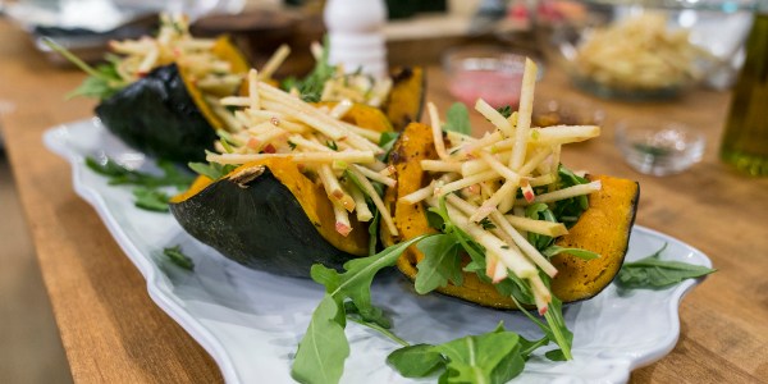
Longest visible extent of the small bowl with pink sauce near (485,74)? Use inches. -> 3.4
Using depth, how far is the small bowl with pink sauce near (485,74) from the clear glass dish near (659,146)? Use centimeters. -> 19.9
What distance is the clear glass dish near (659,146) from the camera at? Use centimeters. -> 71.2
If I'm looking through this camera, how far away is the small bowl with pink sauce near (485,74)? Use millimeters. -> 860
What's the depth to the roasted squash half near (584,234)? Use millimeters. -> 448
